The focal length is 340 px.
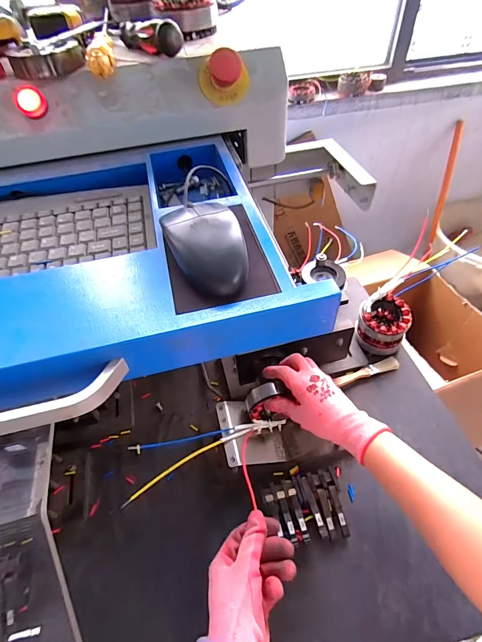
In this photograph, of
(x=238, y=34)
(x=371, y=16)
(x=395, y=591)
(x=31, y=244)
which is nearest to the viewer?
(x=31, y=244)

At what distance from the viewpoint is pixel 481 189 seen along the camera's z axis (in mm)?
1415

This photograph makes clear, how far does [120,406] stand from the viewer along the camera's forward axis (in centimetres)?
60.1

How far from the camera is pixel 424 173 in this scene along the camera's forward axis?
4.374 ft

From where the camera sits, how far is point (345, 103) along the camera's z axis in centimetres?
111.0

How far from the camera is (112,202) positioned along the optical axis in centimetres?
38.3

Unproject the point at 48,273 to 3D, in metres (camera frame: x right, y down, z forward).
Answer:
(-0.180, -0.044, 0.319)

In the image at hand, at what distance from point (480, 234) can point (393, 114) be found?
2.260 feet

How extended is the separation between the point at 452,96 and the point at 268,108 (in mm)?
1077

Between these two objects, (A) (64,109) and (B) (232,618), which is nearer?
(B) (232,618)

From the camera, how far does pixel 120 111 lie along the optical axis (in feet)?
1.329

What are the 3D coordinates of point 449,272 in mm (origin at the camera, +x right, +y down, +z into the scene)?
(856, -201, 1408)

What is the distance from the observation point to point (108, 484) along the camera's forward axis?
1.732 feet

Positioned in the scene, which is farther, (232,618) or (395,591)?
(395,591)

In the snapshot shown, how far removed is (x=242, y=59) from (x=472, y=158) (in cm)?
135.2

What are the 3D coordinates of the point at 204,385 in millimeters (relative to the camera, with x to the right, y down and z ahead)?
(-66, 119, 630)

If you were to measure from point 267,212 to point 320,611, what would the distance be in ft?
1.895

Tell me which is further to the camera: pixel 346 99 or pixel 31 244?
pixel 346 99

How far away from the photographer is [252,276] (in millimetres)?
278

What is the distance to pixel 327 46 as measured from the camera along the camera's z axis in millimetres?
1179

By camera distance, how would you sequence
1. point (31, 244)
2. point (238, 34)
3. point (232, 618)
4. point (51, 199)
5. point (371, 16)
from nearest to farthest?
1. point (232, 618)
2. point (31, 244)
3. point (51, 199)
4. point (371, 16)
5. point (238, 34)

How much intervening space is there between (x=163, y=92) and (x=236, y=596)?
0.540 meters

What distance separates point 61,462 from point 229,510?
0.270 metres
